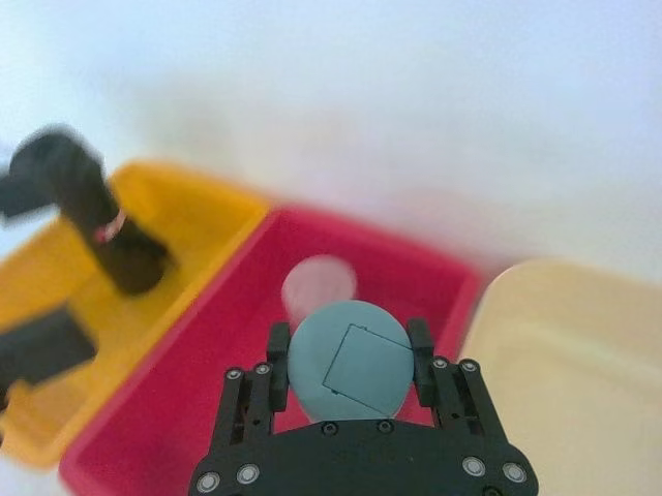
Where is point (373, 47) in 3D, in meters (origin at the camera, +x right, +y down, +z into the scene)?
(0.025, -0.121, 0.243)

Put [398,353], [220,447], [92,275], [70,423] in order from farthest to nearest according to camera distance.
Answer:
[92,275]
[70,423]
[398,353]
[220,447]

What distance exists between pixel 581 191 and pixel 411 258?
119mm

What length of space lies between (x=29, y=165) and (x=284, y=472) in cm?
27.7

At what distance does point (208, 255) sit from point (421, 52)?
0.910ft

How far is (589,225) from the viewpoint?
0.858ft

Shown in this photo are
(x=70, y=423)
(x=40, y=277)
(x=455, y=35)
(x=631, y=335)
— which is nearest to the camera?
(x=455, y=35)

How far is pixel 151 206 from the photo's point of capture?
43.5cm

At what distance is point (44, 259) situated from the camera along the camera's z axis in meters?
0.360

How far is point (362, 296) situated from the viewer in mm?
362

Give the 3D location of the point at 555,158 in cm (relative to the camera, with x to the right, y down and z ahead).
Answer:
(13.2, -5.3, 24.0)

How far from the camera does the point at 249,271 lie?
0.331 metres

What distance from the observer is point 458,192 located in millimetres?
294

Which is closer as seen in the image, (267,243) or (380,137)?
(380,137)

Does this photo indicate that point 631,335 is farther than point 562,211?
Yes

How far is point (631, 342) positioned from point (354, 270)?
21.5 cm

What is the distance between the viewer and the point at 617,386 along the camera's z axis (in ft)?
0.978

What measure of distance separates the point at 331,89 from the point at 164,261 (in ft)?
0.806

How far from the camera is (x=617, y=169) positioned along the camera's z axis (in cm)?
22.7

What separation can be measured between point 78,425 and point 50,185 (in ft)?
0.510

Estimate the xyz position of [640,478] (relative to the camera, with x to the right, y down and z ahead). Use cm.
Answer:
(20.0, 15.0, 26.2)

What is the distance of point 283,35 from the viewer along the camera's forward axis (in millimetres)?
266
